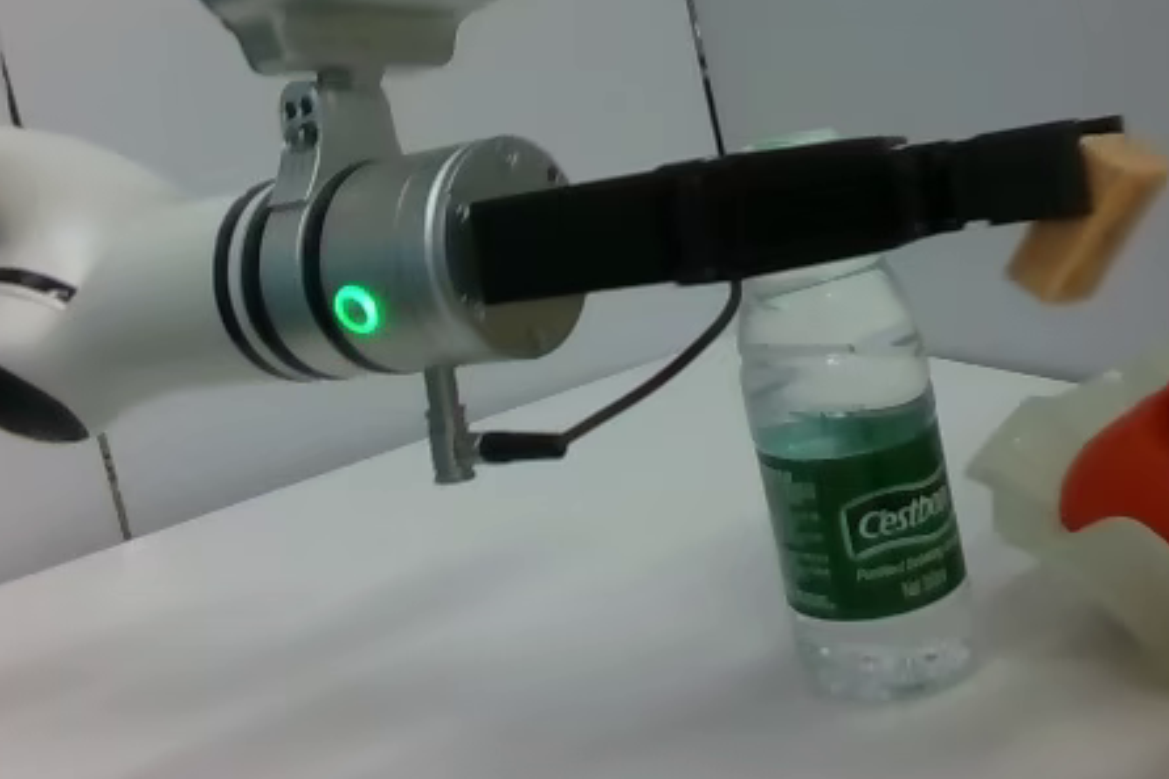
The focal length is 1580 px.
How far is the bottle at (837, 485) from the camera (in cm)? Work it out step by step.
Real size ≈ 5.6 cm
Edges: (769, 498), (944, 465)
Size in the image = √((944 - 769)² + (498 - 465)²) = 178 px
Distance from the camera = focal length × real size / size in the image = 1580 × 5.6 / 178 = 49.7 cm
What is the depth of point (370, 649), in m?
0.640
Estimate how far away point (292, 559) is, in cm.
77.6
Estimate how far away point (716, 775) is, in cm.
48.3
